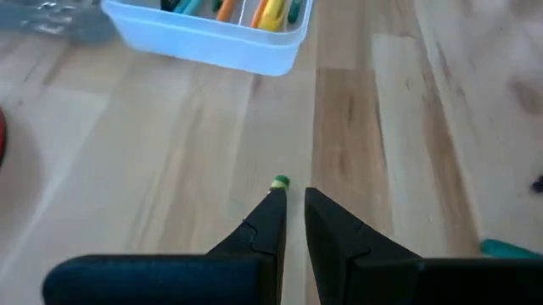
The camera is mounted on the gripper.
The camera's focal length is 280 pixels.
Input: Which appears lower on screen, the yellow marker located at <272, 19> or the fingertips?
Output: The fingertips are lower in the 2D image.
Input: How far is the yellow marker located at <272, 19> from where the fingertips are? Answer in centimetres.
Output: Around 16.5 cm to the yellow marker located at <272, 19>.
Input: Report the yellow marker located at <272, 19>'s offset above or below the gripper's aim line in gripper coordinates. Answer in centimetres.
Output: The gripper's vertical error to the yellow marker located at <272, 19>, expressed in its own frame, is 8.2 cm up.
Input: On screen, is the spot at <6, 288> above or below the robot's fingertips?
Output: In the image, the spot at <6, 288> is below the robot's fingertips.
